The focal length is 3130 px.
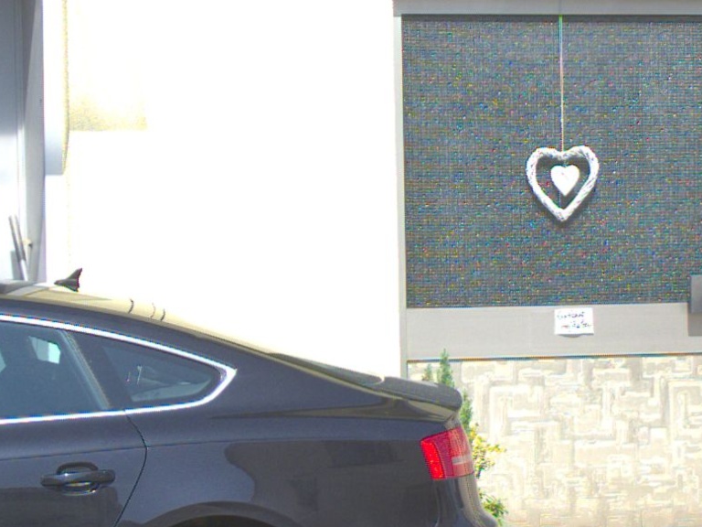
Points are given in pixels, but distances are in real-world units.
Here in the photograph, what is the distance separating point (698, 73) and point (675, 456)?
1.53 meters

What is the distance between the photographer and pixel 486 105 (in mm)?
12438

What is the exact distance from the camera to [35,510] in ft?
28.7

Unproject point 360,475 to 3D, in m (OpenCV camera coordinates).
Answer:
(0.03, 0.61, 9.07)

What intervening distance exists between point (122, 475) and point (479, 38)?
4104 mm

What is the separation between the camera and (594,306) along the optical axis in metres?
12.5

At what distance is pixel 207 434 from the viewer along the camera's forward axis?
352 inches

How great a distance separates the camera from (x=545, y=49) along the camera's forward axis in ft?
40.8

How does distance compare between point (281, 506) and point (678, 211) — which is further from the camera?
point (678, 211)

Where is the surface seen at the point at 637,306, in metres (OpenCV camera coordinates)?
(1.15, 0.17, 12.57)

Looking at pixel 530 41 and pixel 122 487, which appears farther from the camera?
pixel 530 41

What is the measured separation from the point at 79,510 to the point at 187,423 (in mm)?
498

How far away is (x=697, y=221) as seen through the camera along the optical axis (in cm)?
1274

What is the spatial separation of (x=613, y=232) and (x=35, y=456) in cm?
428

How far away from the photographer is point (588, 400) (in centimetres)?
1250

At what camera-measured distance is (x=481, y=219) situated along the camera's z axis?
12397 mm

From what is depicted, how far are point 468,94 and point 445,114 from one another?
125 mm

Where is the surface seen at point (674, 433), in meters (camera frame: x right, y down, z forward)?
(1.30, 0.68, 12.63)

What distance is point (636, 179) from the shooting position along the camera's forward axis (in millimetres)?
12580

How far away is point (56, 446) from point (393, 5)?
146 inches
